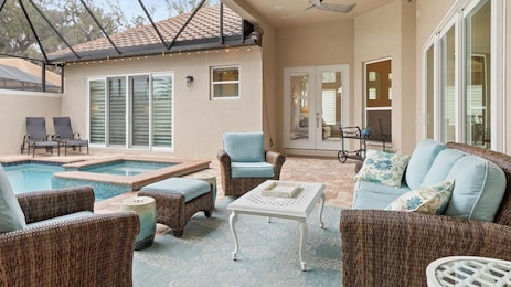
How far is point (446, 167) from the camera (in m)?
2.295
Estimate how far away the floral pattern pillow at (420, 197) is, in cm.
180.3
